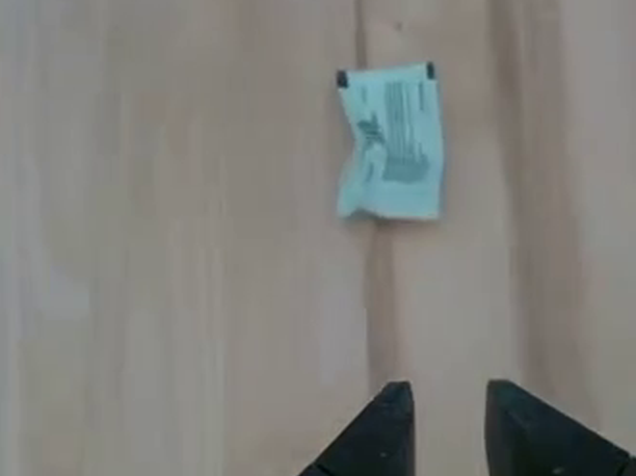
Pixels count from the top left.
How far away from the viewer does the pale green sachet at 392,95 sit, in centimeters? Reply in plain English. In this image, the depth of the pale green sachet at 392,95 is roughly 21.3 centimeters.
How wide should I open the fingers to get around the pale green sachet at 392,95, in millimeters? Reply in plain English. The physical width of the pale green sachet at 392,95 comes out to 29 millimeters.
